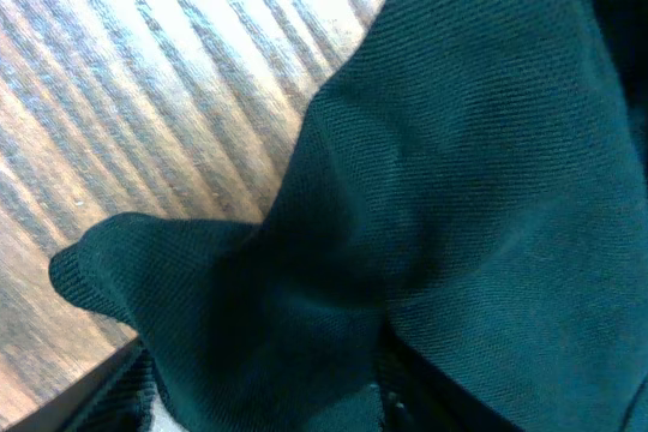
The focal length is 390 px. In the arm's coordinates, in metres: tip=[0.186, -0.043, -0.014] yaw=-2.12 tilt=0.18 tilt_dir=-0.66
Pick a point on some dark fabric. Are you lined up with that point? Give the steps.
Dark fabric: pixel (455, 227)
Spot straight below the gripper: (266, 354)
Error right in the picture ≈ 0.041 m
Error up in the picture ≈ 0.033 m
Picture right, in the arm's axes = (cos(yaw), sin(yaw)) = (cos(-2.12), sin(-2.12)) = (-0.522, -0.853)
Picture up, in the arm's axes = (-sin(yaw), cos(yaw)) = (0.853, -0.522)
Move = error right * picture right + error up * picture up = 0.041 * (-0.522, -0.853) + 0.033 * (0.853, -0.522) = (0.007, -0.052) m
New position = tip + move = (0.186, -0.043) + (0.007, -0.052) = (0.193, -0.095) m
Length of the move = sqrt(0.007^2 + (-0.052)^2) = 0.052 m
Lined up (within 0.02 m)? 0.052 >= 0.02, so no
